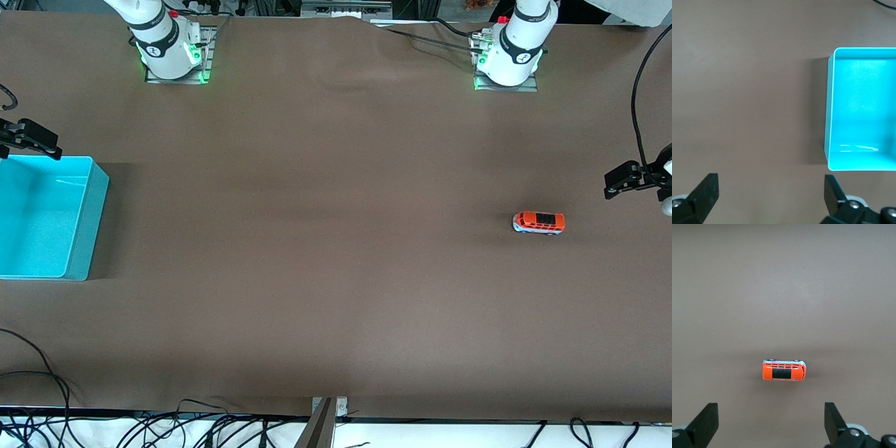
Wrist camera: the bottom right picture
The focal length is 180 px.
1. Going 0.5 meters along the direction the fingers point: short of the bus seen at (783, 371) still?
no
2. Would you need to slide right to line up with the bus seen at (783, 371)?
yes
